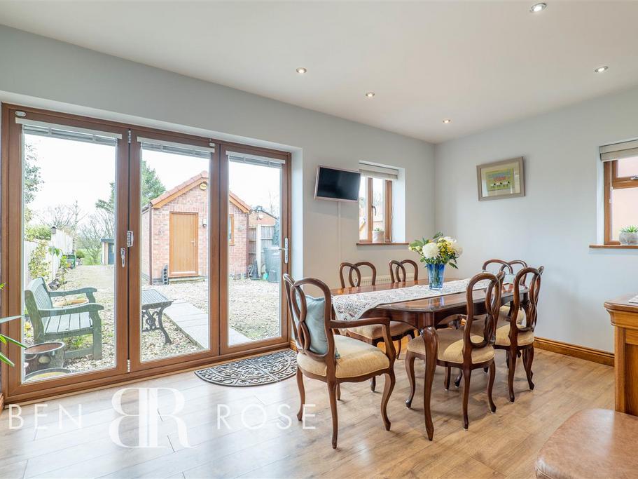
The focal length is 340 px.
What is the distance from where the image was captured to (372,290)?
117 inches

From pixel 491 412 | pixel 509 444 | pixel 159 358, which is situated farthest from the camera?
pixel 159 358

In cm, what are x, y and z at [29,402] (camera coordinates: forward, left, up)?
(252, 211, -119)

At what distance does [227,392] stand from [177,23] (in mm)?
2675

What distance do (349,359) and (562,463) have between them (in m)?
1.23

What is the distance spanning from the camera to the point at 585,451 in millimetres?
946

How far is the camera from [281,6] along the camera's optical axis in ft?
6.82

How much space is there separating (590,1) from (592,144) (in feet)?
6.15

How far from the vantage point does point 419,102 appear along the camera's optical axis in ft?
11.6

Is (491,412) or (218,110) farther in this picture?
(218,110)

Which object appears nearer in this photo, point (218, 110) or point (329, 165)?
point (218, 110)

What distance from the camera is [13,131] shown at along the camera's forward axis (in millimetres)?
2484

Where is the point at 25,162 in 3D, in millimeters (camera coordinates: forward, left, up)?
(2548, 2167, 569)

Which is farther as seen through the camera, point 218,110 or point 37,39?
point 218,110

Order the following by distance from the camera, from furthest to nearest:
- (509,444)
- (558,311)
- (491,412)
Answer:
(558,311), (491,412), (509,444)

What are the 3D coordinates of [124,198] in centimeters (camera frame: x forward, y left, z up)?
(289, 164, 35)

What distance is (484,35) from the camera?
2.35 m

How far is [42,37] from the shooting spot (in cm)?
242

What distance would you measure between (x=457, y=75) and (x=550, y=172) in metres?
1.72

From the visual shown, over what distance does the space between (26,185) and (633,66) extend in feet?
16.0

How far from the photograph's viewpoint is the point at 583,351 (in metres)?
3.44

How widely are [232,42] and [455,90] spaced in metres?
2.08

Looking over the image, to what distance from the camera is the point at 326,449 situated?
195 centimetres
